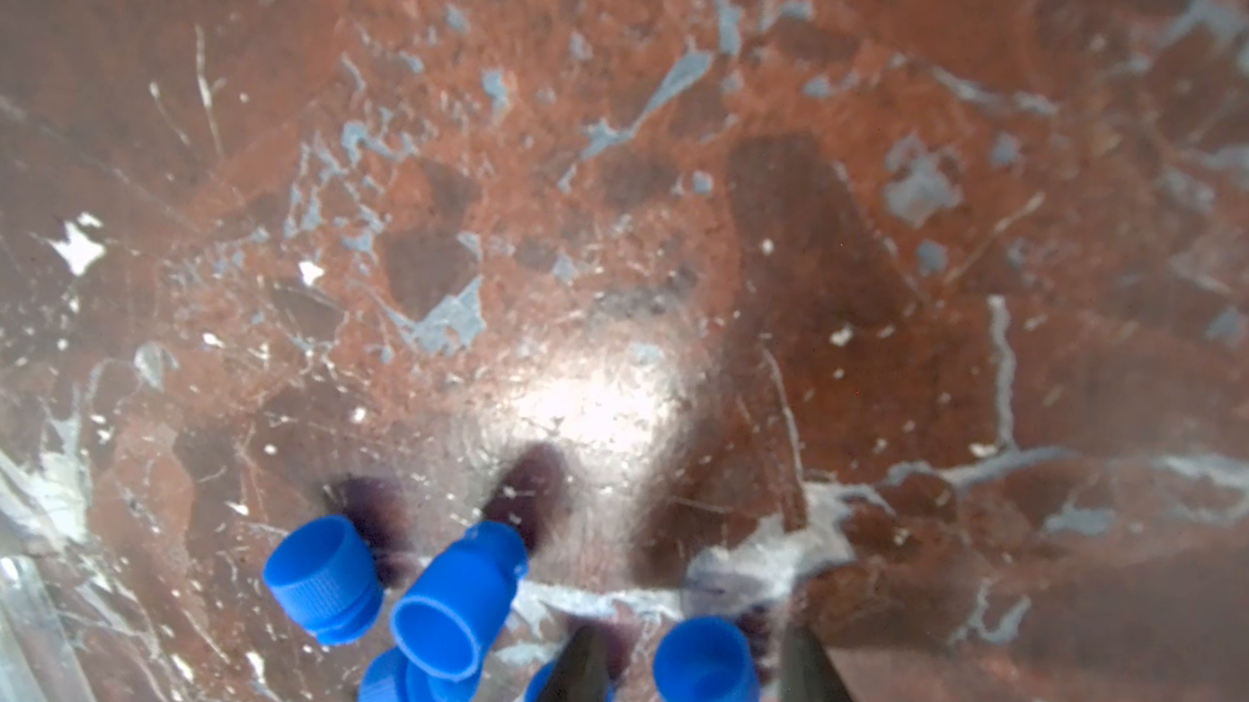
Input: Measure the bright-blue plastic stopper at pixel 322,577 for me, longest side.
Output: 0.9 inches
